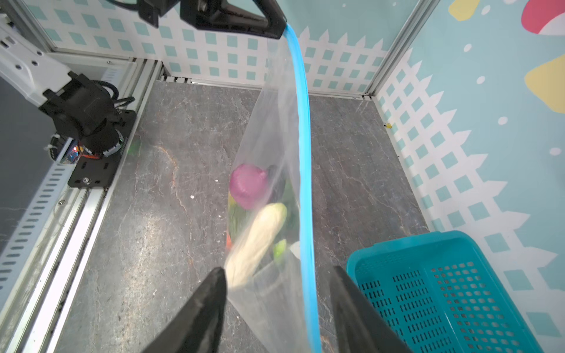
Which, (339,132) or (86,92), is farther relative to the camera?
(339,132)

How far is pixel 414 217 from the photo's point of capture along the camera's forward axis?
486 mm

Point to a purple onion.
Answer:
(249,189)

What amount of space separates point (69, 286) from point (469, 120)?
2.713 feet

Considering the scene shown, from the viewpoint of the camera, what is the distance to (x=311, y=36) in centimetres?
58.9

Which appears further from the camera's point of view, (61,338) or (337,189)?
(337,189)

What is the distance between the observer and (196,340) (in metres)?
0.07

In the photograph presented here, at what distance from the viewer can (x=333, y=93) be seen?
0.76 meters

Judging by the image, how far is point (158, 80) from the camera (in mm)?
571

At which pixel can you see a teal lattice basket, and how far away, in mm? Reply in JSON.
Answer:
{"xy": [443, 290], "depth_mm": 391}

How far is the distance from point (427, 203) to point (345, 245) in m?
0.28

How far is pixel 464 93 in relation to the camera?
0.45 metres

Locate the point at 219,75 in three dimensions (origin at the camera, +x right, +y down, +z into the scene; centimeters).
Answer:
(-19.6, -29.3, 66.5)

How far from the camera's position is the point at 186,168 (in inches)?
17.75

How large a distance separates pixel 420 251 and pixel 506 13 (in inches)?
18.15

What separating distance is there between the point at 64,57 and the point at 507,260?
45.14 inches

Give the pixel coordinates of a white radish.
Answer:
(257, 241)

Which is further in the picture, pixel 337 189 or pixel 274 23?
pixel 337 189

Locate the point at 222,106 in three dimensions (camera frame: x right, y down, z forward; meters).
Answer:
(-0.158, -0.166, 0.565)

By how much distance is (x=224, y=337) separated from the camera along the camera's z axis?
0.32m
